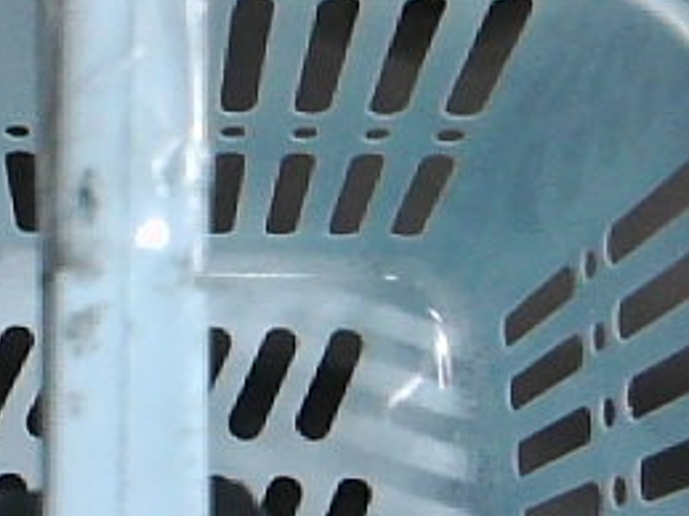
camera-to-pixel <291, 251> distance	36.0 centimetres
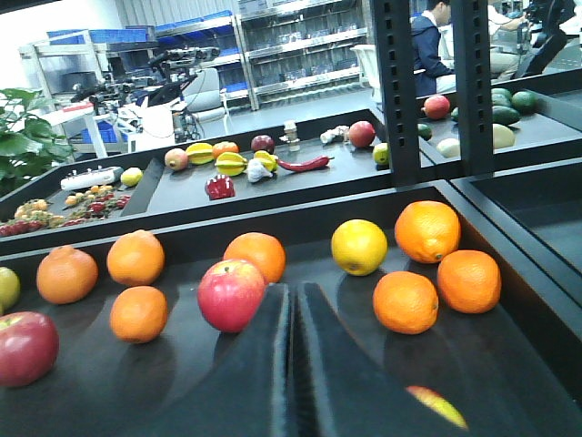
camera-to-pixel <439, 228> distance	64.4 centimetres
